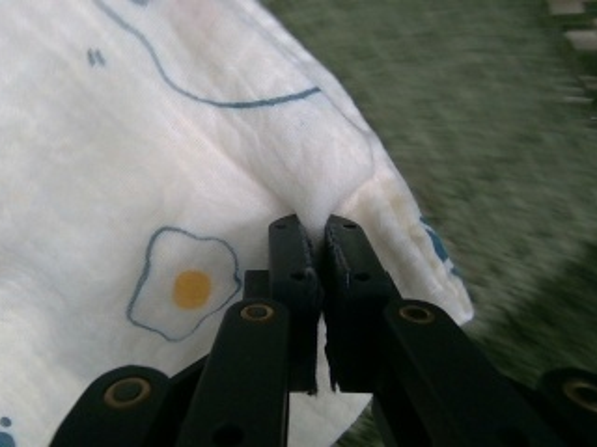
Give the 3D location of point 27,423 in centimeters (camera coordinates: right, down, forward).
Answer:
(-7.6, 5.6, 10.8)

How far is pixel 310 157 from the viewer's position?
10.3 centimetres

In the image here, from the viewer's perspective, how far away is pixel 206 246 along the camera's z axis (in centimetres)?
10.7

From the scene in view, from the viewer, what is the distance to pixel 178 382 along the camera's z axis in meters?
0.063

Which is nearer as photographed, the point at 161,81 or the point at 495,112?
the point at 161,81

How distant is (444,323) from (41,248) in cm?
9.5

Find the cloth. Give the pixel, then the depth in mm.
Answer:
(69, 187), 98 mm

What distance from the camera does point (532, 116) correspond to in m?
0.133

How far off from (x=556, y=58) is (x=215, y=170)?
113 millimetres

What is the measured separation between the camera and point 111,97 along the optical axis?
0.096 metres

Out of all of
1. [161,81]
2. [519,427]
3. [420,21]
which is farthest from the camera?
[420,21]

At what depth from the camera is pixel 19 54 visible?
9.2 centimetres

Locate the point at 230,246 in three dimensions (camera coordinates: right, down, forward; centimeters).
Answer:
(-1.8, 0.6, 10.8)

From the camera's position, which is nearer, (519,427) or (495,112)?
(519,427)

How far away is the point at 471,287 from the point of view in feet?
0.463

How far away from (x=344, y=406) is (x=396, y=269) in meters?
0.042

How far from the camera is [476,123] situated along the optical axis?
0.132 meters

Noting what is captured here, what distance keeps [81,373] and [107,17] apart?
92 mm
